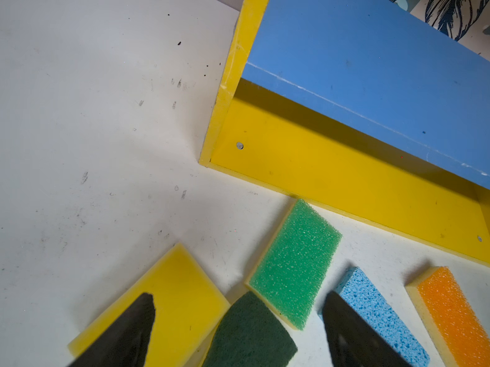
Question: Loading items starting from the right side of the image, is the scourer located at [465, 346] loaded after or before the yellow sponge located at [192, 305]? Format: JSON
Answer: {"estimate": "before"}

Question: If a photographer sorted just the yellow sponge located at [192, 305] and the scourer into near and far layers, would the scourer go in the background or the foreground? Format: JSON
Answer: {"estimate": "the background"}

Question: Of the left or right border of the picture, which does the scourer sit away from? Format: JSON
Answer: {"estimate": "left"}

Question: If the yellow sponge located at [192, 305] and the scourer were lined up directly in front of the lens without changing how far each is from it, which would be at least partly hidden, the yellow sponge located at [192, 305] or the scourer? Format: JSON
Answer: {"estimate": "the scourer"}

